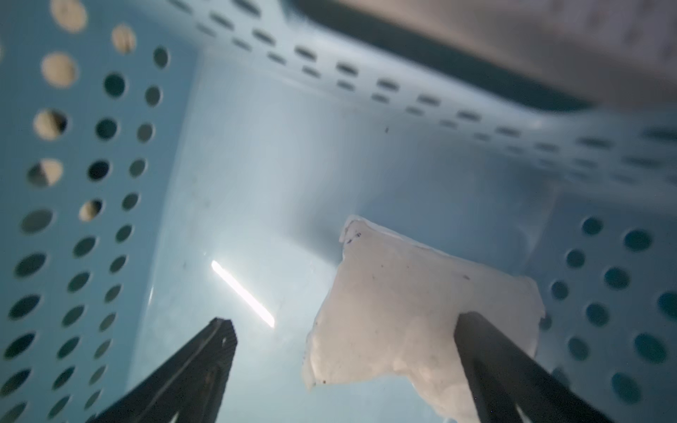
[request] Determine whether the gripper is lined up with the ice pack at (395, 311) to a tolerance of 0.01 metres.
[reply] No
